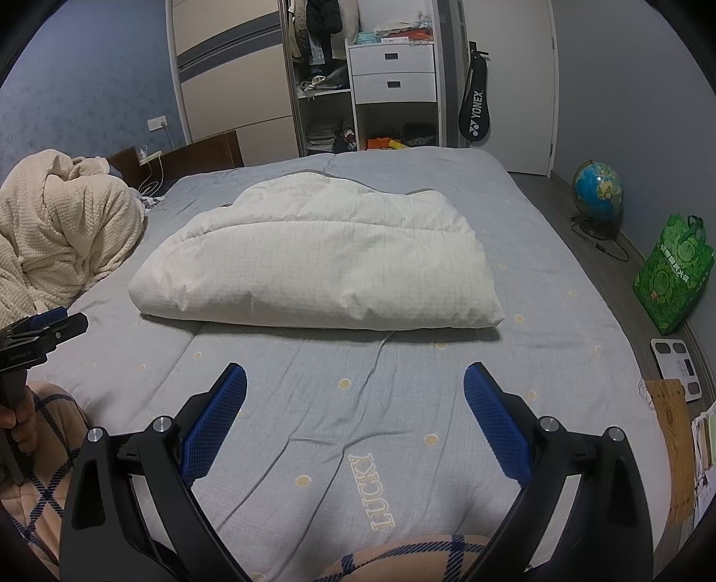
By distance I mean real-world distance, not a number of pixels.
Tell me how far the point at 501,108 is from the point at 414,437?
7.361 feet

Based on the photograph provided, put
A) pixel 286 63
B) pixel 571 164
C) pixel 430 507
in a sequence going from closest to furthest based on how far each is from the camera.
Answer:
1. pixel 430 507
2. pixel 286 63
3. pixel 571 164

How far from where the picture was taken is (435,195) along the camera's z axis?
0.413m

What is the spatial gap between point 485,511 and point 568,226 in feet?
5.333

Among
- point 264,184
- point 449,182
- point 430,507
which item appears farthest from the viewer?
point 449,182

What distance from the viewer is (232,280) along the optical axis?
1.038ft

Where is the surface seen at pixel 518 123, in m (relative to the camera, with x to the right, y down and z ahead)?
(1.267, -1.313, 1.566)

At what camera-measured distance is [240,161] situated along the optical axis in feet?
4.098

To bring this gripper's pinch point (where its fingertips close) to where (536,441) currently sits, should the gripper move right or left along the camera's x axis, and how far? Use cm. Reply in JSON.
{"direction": "right", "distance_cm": 5.2}

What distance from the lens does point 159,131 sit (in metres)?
1.322

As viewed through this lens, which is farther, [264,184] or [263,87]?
[263,87]

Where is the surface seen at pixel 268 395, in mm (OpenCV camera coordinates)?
(-93, 111, 272)

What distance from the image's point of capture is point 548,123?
59.23 inches

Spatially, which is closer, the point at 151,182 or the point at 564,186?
the point at 151,182

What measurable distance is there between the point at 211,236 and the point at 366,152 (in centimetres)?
84.2

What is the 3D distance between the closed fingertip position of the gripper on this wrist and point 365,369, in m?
0.167

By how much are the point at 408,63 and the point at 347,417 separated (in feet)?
5.716

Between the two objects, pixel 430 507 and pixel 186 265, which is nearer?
pixel 430 507

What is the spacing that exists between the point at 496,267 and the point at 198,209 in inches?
36.67

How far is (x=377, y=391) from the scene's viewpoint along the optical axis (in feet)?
0.878

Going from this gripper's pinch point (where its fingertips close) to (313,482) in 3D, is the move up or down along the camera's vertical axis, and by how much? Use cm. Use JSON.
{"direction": "down", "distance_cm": 12.8}

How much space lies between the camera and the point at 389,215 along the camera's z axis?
347 mm

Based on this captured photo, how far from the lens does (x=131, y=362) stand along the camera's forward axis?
315 mm

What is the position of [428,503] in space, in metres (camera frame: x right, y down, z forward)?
(0.060, 0.173, 0.171)

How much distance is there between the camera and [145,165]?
1.192 m

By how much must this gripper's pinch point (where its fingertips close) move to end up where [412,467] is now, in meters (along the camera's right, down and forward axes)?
(0.048, 0.114, 0.070)

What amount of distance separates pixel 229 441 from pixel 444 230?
35.0 centimetres
